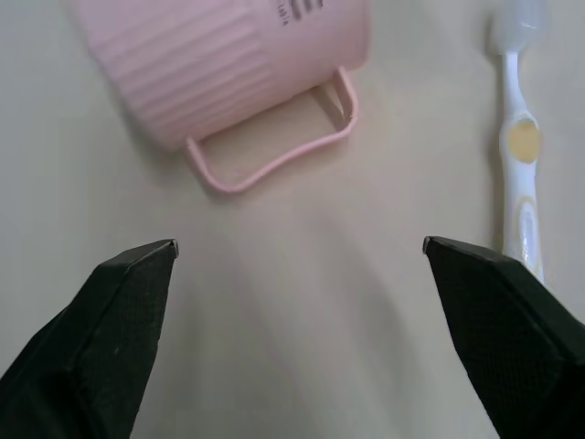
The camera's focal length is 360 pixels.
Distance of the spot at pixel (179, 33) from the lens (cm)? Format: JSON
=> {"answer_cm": 12.2}
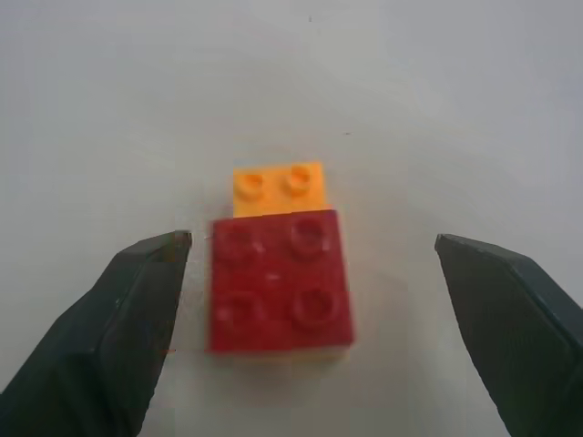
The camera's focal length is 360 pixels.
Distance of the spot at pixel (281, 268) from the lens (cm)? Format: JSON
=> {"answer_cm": 8.8}
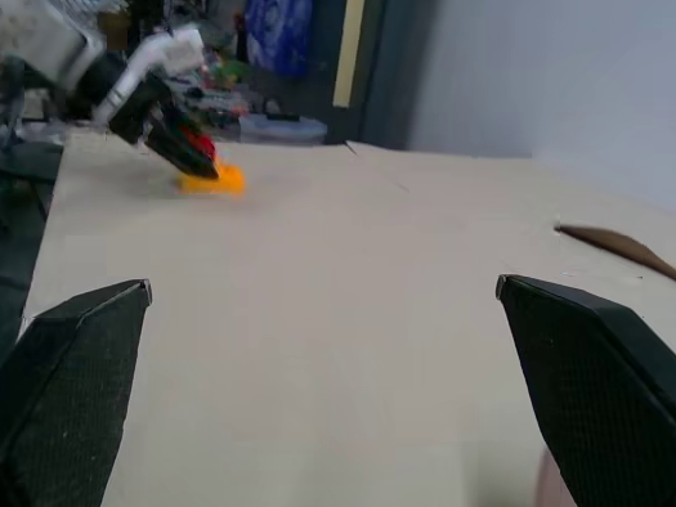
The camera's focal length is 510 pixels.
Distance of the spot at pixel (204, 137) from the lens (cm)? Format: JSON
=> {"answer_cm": 45.8}
